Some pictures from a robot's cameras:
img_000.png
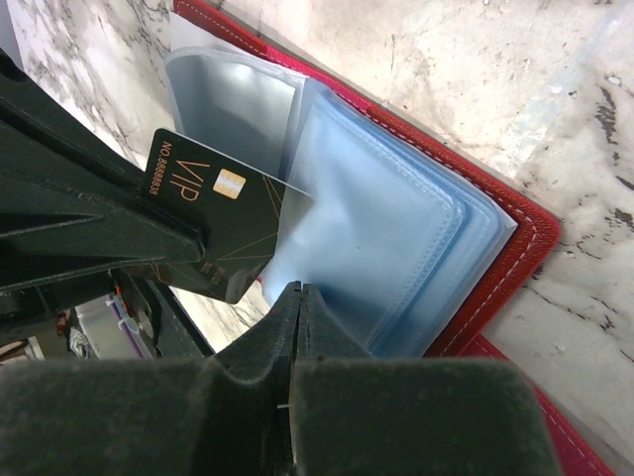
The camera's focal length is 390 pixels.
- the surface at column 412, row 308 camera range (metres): 0.11
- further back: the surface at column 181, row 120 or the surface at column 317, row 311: surface at column 181, row 120
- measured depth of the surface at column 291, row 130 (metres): 0.13
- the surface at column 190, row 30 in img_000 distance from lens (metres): 0.16
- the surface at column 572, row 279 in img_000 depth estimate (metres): 0.09
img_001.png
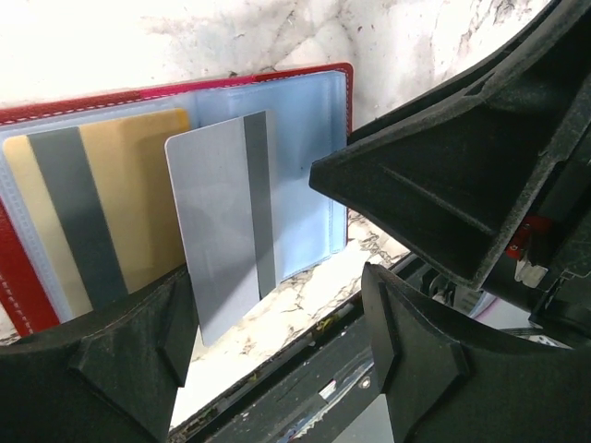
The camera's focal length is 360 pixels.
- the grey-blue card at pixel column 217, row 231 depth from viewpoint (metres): 0.13
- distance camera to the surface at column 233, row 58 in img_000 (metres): 0.13
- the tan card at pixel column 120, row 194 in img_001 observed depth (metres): 0.13
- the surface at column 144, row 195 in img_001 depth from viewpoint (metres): 0.13
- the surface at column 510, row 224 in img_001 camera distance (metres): 0.11
